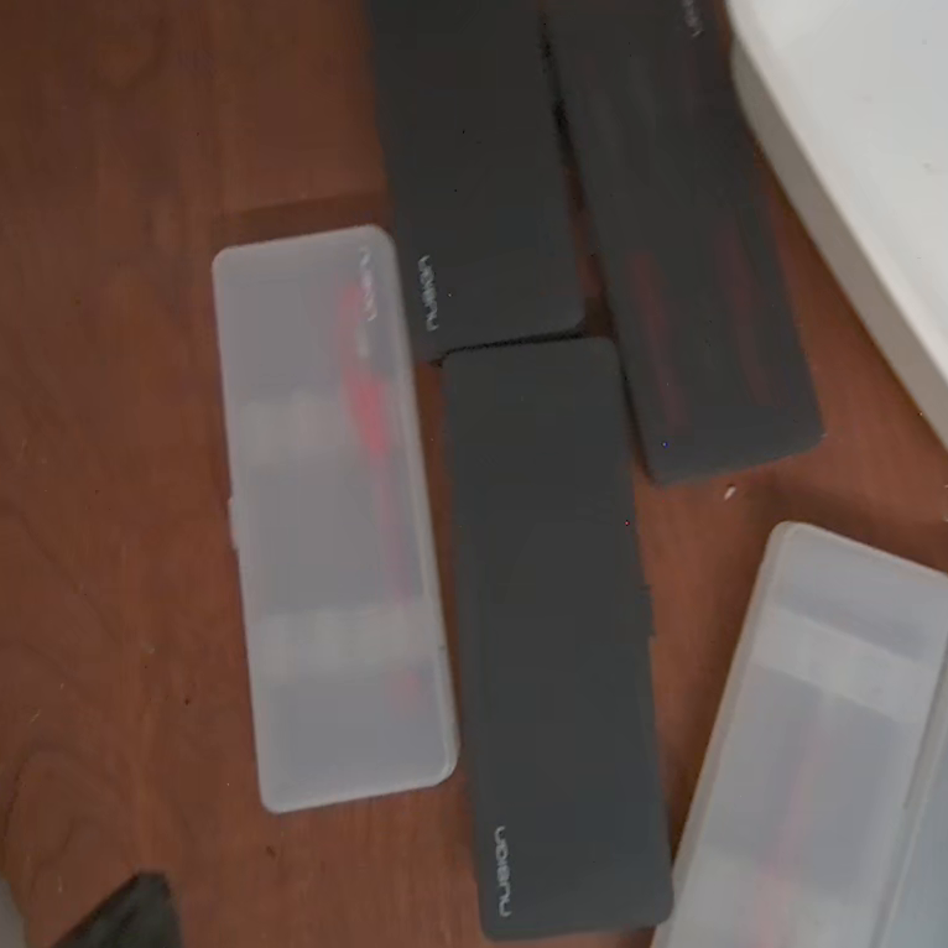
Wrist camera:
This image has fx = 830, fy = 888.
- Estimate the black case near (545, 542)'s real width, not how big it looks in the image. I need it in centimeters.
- 7.1 cm
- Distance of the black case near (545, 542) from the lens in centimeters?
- 30.8 cm
